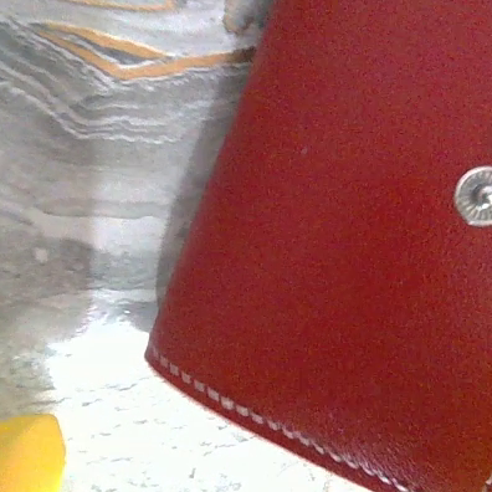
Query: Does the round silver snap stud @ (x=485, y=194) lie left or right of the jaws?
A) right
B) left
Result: A)
